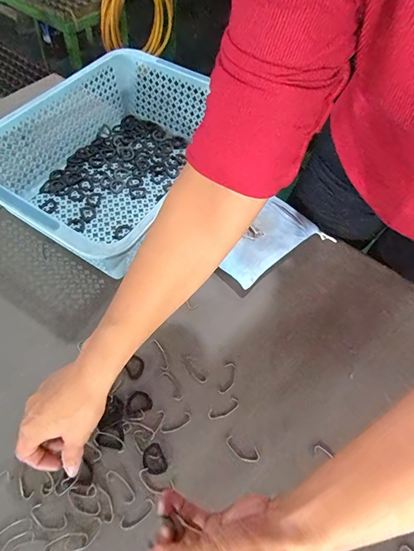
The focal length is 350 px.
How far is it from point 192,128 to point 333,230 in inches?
12.39

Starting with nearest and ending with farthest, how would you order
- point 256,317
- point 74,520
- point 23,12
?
point 74,520 → point 256,317 → point 23,12

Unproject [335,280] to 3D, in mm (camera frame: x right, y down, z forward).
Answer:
(190, 5, 542)

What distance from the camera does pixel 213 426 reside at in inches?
15.96

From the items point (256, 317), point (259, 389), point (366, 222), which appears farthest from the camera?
point (366, 222)

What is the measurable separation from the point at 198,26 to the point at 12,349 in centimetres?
183.3

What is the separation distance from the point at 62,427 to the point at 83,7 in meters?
1.561

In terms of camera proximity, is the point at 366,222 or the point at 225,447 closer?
the point at 225,447

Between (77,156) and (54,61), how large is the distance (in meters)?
1.492

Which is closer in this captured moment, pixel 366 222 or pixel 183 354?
pixel 183 354

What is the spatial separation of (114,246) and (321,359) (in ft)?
0.994

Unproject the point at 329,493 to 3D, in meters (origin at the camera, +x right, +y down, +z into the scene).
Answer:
(0.088, 0.158, 0.275)

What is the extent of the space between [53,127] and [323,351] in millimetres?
537

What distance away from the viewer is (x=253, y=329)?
0.479m

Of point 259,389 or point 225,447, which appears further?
point 259,389

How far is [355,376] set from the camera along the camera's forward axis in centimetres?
46.2

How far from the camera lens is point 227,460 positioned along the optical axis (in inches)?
15.34

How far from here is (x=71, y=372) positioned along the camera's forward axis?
30.5 centimetres

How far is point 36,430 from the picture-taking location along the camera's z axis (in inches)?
12.13

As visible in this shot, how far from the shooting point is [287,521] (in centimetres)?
27.5

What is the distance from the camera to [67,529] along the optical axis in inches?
13.58

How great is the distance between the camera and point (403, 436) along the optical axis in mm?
258

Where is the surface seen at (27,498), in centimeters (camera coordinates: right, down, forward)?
(-18.1, 22.3, 35.2)
